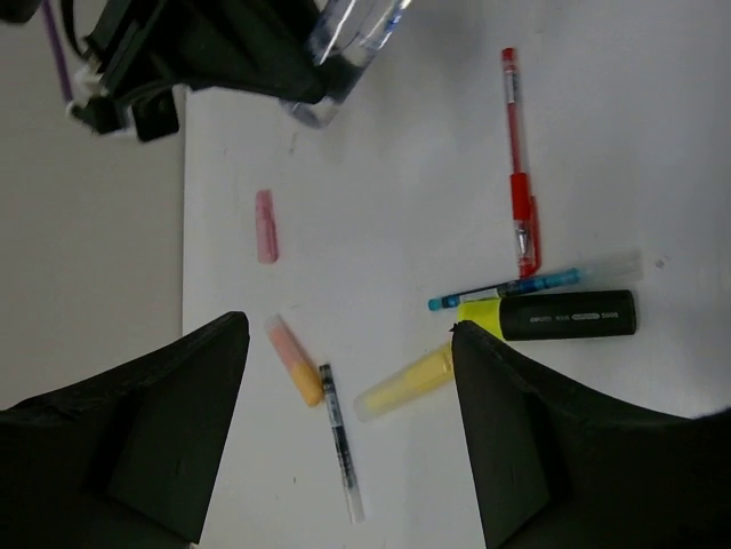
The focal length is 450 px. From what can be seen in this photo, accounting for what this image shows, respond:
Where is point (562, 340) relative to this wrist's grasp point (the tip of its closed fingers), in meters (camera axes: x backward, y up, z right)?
(-0.118, -0.020, 0.124)

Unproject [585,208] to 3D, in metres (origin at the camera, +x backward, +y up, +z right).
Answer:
(-0.259, 0.040, 0.127)

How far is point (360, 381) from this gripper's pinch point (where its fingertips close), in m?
0.258

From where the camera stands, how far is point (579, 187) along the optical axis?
261 millimetres

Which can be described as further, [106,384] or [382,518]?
[382,518]

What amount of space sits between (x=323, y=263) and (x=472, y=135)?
188 millimetres

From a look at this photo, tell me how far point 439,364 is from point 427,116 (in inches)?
7.38

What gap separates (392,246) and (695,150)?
209 millimetres

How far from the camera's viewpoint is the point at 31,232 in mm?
573

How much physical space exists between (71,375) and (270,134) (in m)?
0.437

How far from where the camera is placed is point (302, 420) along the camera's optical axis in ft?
1.506

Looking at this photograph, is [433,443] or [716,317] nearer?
[716,317]

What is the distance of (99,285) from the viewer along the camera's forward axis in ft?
2.058

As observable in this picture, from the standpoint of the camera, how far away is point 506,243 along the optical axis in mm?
296

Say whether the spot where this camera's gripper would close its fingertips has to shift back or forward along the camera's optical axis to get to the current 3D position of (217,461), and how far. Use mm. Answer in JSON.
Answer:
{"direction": "back", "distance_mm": 23}

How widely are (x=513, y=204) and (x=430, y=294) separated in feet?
0.306

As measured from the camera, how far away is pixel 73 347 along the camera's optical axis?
1.984ft

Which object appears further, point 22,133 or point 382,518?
point 22,133

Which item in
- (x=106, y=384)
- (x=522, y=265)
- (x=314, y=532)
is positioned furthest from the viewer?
(x=314, y=532)

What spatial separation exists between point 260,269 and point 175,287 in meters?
0.253

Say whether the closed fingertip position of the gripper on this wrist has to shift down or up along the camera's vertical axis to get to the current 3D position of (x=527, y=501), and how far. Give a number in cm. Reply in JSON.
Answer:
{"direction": "down", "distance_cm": 2.4}

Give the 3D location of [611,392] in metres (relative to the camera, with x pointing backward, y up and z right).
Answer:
(-0.247, -0.063, 0.136)

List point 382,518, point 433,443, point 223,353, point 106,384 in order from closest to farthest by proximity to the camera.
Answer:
point 106,384
point 223,353
point 433,443
point 382,518

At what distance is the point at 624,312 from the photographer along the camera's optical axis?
0.764 feet

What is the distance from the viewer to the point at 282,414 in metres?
0.486

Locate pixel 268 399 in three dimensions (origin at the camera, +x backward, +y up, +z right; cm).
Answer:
(-50.6, -13.6, -10.9)

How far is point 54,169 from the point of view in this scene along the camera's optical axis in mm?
591
